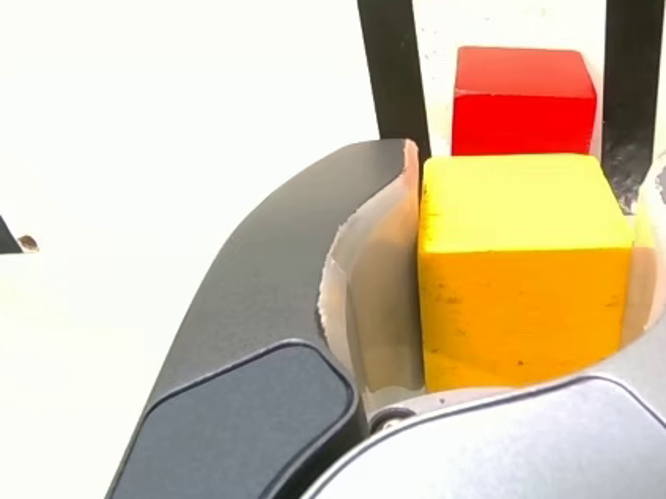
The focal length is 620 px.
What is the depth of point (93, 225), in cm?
26.0
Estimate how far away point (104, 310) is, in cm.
28.6
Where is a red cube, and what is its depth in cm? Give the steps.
Position in the image: (523, 99)
Endpoints: (454, 101), (595, 101)
Size in pixels = 595 - 454 = 141 px
Actual size: about 3.9 cm
Depth = focal length * actual size / size in pixels = 620 * 3.9 / 141 = 17.1 cm
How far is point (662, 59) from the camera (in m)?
0.20
